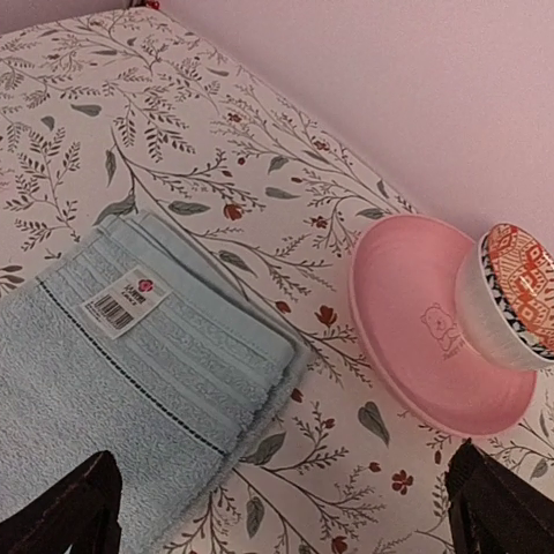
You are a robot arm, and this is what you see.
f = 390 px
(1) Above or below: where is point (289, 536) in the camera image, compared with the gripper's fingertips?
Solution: Below
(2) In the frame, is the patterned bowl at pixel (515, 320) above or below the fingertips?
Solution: Above
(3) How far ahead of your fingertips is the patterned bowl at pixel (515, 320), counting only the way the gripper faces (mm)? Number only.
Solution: 131
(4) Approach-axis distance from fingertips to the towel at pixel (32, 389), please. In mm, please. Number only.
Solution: 74
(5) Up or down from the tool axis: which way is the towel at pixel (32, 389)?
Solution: down
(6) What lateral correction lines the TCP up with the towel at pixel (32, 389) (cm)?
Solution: left: 13.7
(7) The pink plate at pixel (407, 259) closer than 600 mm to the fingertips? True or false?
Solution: True
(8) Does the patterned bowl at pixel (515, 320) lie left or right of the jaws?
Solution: right
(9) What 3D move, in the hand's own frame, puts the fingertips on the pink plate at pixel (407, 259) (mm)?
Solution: right: 109 / down: 40 / forward: 238
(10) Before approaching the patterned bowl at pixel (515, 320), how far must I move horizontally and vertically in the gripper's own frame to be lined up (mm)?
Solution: right: 156 / down: 38
